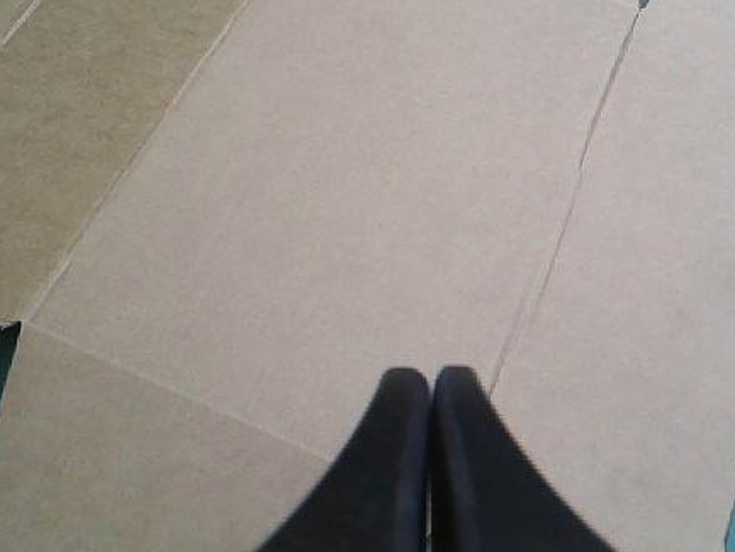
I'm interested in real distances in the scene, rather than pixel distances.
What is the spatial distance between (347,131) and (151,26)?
11.1 cm

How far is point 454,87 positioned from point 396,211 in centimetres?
7.6

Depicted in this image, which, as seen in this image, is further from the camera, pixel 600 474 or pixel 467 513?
pixel 600 474

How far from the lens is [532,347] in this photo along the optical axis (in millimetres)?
350

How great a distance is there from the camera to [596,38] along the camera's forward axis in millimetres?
419

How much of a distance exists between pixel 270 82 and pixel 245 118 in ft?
0.078

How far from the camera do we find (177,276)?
0.354m

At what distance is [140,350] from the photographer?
1.116 feet

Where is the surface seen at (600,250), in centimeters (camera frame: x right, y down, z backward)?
(10.4, -1.1, -37.0)

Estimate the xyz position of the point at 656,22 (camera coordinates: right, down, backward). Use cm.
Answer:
(15.1, -13.2, -42.5)

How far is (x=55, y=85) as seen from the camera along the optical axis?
38.9cm

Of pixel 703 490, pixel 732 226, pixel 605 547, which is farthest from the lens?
pixel 732 226

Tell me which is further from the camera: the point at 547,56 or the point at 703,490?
the point at 547,56

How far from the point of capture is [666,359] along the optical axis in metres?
0.350

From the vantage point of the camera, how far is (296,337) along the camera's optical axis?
0.346m

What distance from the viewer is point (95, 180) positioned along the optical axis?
1.215 ft

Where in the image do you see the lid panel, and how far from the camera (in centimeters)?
[369,179], 37.8 centimeters

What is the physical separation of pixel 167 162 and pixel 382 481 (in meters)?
0.309
